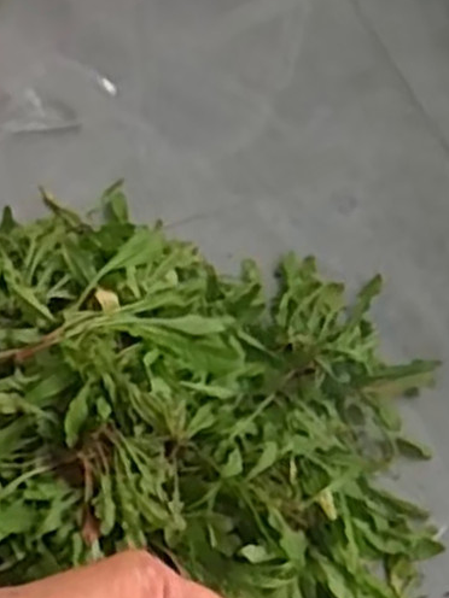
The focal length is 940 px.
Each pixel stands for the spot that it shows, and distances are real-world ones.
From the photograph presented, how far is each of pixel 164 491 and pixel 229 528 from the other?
0.06 m

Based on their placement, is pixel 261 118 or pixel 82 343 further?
pixel 261 118

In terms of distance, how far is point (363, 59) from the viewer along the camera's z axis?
1100 millimetres

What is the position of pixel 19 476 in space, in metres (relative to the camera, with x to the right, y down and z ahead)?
(-0.160, 0.139, 0.715)

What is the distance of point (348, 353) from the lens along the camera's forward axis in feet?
2.85

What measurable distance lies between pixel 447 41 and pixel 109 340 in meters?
0.58

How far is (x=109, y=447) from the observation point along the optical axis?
28.39 inches

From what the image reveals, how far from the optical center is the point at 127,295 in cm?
81.8

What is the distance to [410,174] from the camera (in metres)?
1.01

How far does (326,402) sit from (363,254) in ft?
0.55

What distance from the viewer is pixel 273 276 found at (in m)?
0.93

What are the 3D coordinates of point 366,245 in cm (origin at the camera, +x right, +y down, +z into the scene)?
(13.8, -5.0, 95.7)

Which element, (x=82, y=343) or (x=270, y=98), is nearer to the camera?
(x=82, y=343)

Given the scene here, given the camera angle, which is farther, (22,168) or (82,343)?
(22,168)

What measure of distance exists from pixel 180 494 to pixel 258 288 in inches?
9.17

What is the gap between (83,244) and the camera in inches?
32.41

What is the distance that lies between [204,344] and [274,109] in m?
0.36

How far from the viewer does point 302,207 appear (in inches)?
39.20

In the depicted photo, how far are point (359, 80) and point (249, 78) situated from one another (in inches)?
4.78

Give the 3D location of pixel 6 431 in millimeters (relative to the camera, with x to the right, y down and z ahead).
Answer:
(-172, 104, 724)

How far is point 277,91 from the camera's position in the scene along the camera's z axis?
106.6 centimetres
